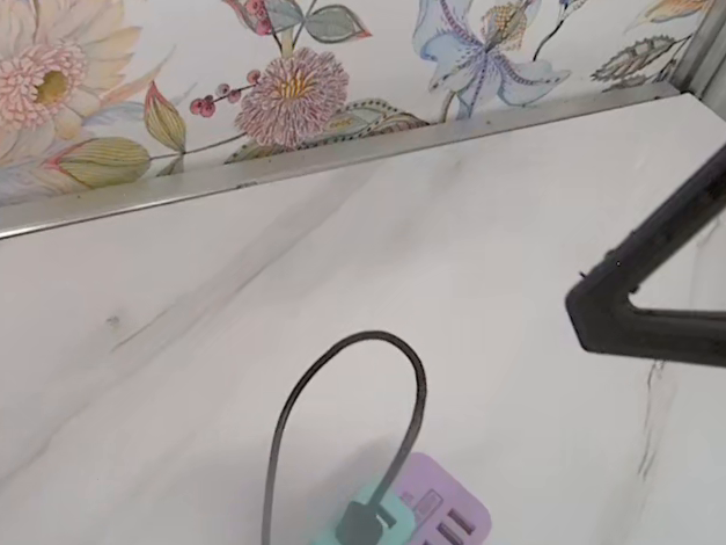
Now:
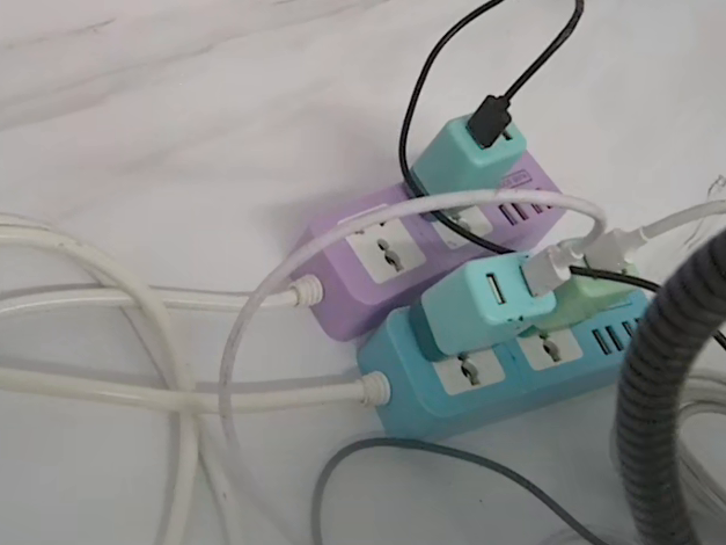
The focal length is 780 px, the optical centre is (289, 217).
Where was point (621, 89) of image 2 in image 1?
[524, 288]
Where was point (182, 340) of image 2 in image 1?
out of view
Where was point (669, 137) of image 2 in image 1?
hidden
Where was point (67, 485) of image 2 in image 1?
out of view
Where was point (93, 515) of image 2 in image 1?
out of view
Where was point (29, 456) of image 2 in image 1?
out of view
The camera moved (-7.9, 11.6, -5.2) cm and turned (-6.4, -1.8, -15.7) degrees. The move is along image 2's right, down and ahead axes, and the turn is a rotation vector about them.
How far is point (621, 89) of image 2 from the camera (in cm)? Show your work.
Match in image 1: (524, 288)
Lens distortion: small, but non-square pixels can throw off triangulation
Estimated depth ~ 56.3 cm
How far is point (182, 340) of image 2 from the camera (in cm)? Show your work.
Match in image 1: out of view, so can't triangulate
Estimated depth ~ 32.7 cm
